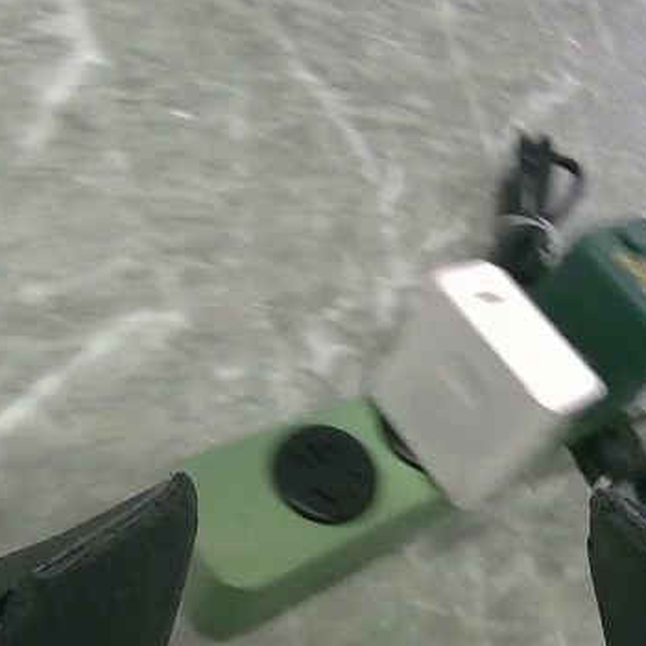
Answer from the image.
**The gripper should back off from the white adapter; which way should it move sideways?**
Left

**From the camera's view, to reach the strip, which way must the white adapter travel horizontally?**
Left

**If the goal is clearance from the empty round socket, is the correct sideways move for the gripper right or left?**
Right

